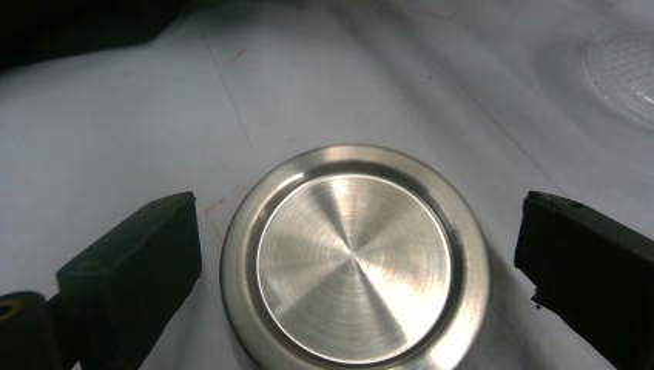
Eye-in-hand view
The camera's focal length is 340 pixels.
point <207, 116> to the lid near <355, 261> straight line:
9.2 cm
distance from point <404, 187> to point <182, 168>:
8.4 cm
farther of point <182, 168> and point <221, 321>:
point <182, 168>
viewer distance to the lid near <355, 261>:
8.9 cm
